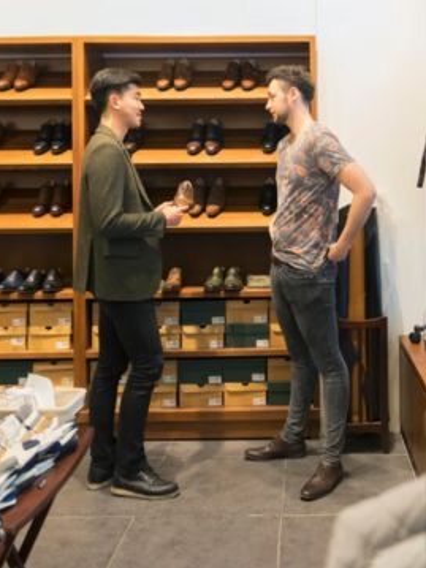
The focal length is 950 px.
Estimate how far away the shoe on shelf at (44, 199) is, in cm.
485.9
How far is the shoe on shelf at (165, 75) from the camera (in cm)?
477.0
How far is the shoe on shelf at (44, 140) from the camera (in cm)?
485.2
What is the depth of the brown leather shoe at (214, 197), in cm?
478.5
